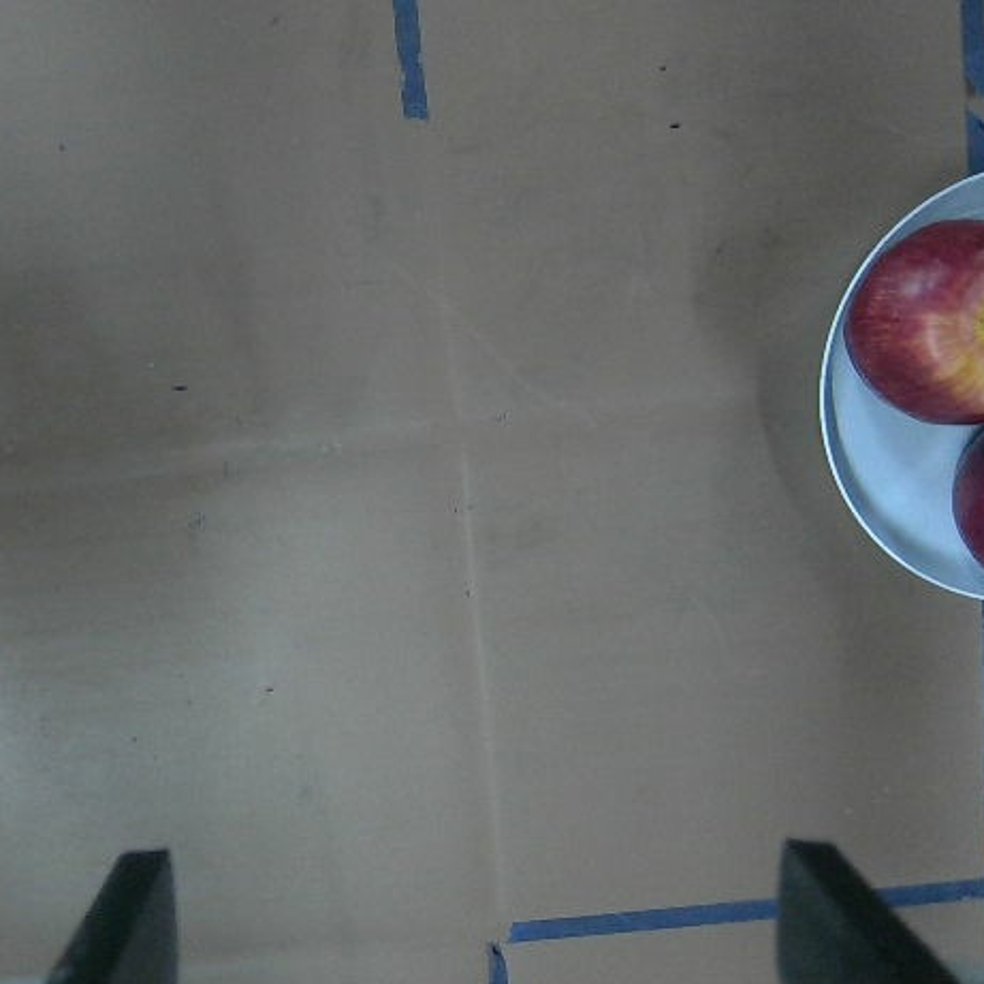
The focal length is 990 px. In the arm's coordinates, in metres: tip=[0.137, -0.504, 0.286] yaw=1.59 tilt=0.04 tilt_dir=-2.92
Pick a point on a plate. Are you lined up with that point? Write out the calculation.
Plate: pixel (878, 494)
Where the gripper would land: (435, 603)
Offset right in the image ≈ 0.193 m
Offset up in the image ≈ 0.045 m
Image right, in the arm's axes = (cos(yaw), sin(yaw)) = (cos(1.59), sin(1.59)) = (-0.019, 1.000)
Image up, in the arm's axes = (-sin(yaw), cos(yaw)) = (-1.000, -0.019)
Move = offset right × image right + offset up × image up = 0.193 × (-0.019, 1.000) + 0.045 × (-1.000, -0.019) = (-0.049, 0.192) m
Target = tip + move = (0.137, -0.504) + (-0.049, 0.192) = (0.088, -0.312) m
Distance to move = √((-0.049)² + 0.192²) = 0.198 m
Lined up (within 0.02 m)? 0.198 ≥ 0.02, so no
